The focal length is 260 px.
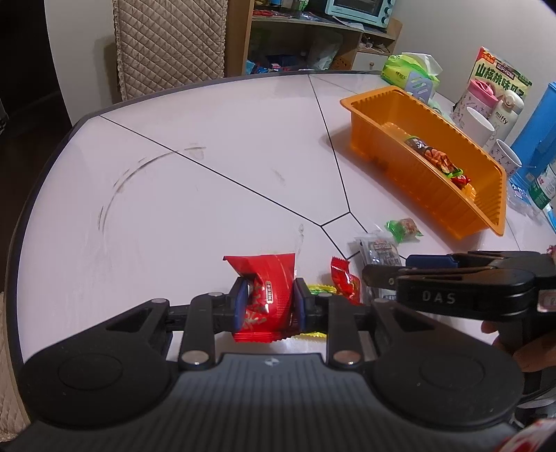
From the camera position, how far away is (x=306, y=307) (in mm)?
105

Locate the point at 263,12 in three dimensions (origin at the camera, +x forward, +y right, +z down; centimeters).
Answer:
(74.1, -2.7, -77.4)

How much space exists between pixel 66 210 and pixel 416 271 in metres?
0.349

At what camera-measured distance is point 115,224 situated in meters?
0.234

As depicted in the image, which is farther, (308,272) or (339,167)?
(339,167)

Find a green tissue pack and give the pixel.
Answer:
(410,68)

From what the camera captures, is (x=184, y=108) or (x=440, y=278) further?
(x=184, y=108)

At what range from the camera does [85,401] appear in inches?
1.38

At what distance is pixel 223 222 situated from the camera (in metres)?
0.255

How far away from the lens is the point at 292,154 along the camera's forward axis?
1.087 feet

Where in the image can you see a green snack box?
[500,76]

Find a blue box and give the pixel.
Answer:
[538,128]

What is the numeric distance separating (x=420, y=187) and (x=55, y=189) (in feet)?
1.554

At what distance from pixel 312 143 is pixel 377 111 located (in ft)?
0.475

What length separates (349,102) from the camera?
31.0cm

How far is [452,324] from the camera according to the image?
21.9 cm

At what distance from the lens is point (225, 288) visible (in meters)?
0.216

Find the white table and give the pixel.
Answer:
(208, 138)

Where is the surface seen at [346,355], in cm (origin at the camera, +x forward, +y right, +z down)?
(6.1, 2.0, 3.6)

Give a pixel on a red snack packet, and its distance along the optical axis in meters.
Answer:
(269, 296), 0.141 meters

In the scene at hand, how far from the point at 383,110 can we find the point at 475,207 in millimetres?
246

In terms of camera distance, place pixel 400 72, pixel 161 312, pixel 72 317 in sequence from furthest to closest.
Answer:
1. pixel 400 72
2. pixel 72 317
3. pixel 161 312
